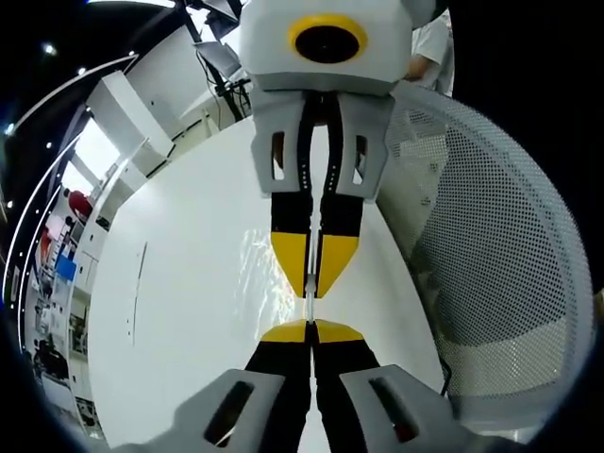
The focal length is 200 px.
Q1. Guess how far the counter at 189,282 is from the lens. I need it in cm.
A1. 31.3 cm

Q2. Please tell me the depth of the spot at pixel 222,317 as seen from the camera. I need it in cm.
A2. 25.8 cm

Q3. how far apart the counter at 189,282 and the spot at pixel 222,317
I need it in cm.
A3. 11.1 cm

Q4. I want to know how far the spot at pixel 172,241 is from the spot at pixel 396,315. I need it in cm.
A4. 47.3 cm

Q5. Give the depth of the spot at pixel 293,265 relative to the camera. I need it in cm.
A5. 12.0 cm

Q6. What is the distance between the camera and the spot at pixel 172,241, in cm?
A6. 39.7 cm

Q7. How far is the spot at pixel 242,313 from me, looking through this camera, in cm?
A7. 25.4 cm

